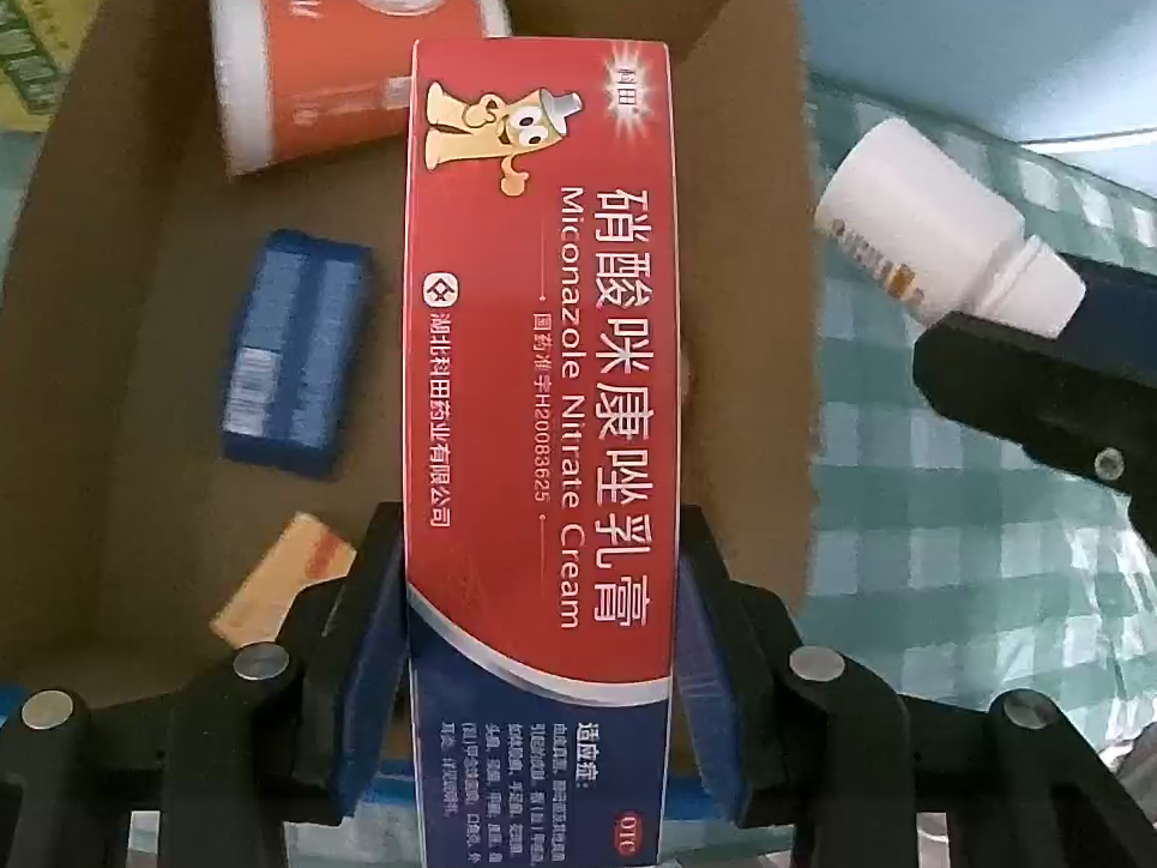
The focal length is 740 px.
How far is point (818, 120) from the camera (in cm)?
36.8
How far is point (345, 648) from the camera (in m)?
0.080
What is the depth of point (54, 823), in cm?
4.7
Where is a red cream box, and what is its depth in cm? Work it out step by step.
Position in the image: (542, 353)
Edges: (403, 456), (679, 456)
Span in the image = 679 - 403 = 276 px
Physical span ≈ 4.1 cm
Depth = focal length × physical span / span in the image = 740 × 4.1 / 276 = 11.0 cm
